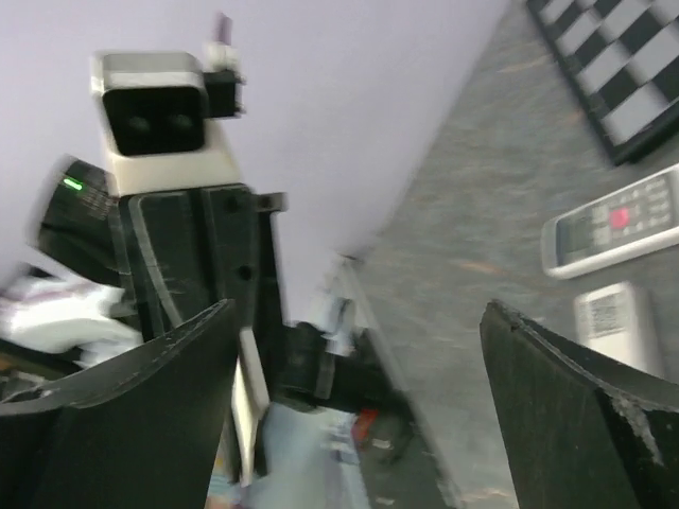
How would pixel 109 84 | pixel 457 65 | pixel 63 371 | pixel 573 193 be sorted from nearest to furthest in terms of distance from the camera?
pixel 109 84, pixel 573 193, pixel 63 371, pixel 457 65

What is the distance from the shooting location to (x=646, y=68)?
13.32 inches

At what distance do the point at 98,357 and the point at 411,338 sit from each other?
0.342 meters

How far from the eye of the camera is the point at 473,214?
511mm

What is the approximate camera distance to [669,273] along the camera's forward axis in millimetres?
288

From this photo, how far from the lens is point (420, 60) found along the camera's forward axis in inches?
27.65

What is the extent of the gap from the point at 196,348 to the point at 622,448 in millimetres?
89

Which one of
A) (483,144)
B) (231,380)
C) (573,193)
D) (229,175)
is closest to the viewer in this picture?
(231,380)

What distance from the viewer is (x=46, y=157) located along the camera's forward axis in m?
0.678

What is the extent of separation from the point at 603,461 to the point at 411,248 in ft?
1.797

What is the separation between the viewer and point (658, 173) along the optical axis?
0.304 m

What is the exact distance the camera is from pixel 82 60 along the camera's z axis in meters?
0.632

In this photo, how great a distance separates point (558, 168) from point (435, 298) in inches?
7.55

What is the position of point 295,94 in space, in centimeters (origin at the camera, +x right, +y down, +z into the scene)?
(-6.5, -24.1, 69.7)

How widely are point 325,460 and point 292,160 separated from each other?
447mm

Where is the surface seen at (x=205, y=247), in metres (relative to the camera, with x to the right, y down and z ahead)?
(-0.059, -0.003, 0.207)

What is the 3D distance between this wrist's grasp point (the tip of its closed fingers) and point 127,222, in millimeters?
120

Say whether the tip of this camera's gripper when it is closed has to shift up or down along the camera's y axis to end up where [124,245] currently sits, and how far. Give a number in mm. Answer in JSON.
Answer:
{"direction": "up", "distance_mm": 21}

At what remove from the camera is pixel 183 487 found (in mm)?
103

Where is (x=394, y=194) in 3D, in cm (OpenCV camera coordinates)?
(8.9, -9.6, 73.5)

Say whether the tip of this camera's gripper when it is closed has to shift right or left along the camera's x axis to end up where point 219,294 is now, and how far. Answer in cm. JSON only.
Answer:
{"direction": "left", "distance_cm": 5.8}

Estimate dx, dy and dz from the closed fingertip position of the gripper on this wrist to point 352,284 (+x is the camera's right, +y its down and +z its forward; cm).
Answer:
(1.6, 3.1, 58.8)

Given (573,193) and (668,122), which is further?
(573,193)

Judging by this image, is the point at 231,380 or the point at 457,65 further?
the point at 457,65

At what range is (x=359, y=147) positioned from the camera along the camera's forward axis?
74.6cm

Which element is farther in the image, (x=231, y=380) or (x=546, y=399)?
(x=231, y=380)

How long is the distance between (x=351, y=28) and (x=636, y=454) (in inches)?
27.83
